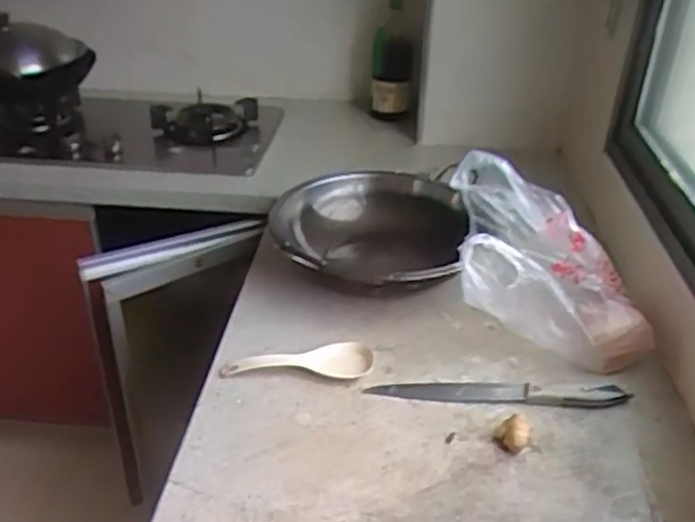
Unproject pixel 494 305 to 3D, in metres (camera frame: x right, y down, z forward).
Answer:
(0.193, 0.059, 0.920)

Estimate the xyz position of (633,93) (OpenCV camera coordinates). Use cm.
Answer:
(45.8, -26.8, 112.1)

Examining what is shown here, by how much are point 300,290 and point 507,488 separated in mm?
428

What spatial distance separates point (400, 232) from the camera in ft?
4.000

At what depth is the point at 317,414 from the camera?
82.9cm

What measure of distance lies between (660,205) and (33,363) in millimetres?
1383

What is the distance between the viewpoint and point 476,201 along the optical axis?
999mm

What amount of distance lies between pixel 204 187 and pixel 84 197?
11.43 inches

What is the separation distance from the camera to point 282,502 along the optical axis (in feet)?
2.349

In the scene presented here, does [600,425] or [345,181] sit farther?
[345,181]

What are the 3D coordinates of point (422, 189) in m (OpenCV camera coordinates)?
(0.128, -0.123, 1.198)

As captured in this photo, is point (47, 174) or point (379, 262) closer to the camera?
point (379, 262)

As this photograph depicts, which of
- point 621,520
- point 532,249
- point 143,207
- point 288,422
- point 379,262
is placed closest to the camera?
point 621,520

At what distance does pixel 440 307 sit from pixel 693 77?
19.88 inches

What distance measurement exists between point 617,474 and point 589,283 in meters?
0.267

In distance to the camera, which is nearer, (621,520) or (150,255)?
(621,520)

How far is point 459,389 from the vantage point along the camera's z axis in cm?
86.2

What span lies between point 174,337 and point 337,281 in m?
0.741

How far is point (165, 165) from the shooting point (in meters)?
1.655

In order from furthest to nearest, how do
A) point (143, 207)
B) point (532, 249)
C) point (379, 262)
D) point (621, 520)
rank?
point (143, 207)
point (379, 262)
point (532, 249)
point (621, 520)

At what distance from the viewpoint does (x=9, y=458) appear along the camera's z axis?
1.840 meters

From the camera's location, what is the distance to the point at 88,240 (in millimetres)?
1518

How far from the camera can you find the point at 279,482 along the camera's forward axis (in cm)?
73.4
